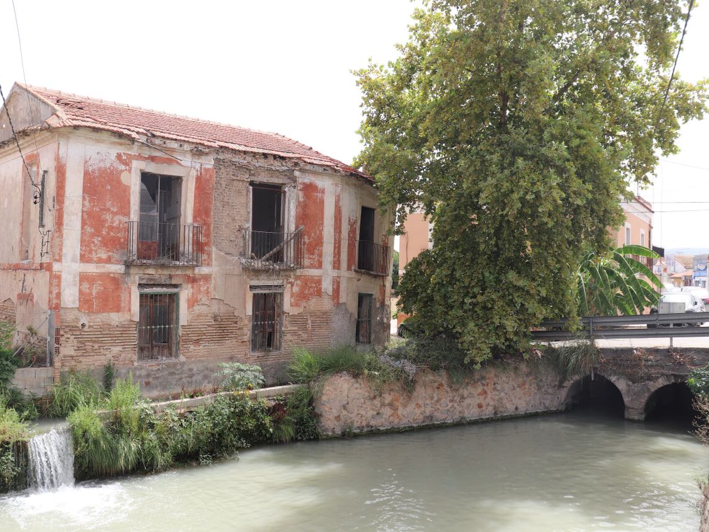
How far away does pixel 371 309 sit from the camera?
65.7ft

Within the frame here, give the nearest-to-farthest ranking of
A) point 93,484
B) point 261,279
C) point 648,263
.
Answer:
1. point 93,484
2. point 261,279
3. point 648,263

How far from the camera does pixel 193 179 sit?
14873 mm

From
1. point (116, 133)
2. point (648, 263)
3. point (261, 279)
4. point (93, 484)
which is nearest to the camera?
point (93, 484)

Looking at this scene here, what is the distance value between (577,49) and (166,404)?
520 inches

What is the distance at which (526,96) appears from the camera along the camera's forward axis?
14451 mm

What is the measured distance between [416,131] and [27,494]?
13091mm

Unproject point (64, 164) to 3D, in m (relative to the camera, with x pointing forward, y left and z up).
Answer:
(12.94, 6.40, 2.23)

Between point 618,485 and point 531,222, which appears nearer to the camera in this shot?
point 618,485

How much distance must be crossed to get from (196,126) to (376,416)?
30.7ft

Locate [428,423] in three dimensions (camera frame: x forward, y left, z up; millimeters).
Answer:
(16057, -1998, -4287)

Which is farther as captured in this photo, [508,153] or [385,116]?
[385,116]

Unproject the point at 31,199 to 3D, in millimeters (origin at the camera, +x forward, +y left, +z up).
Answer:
(14334, 7900, 1616)

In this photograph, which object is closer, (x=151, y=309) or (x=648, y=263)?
(x=151, y=309)

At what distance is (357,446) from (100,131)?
9446 millimetres

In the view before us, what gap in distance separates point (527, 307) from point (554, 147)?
13.6ft

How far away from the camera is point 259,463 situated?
12.7 m

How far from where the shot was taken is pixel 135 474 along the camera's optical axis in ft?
38.4

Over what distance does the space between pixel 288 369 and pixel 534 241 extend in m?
7.41

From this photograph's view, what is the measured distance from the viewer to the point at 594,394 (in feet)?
68.4

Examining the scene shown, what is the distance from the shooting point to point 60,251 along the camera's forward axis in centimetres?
1291

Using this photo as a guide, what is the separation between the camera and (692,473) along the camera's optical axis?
12.8 m

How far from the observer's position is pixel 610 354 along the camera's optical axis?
58.6 feet
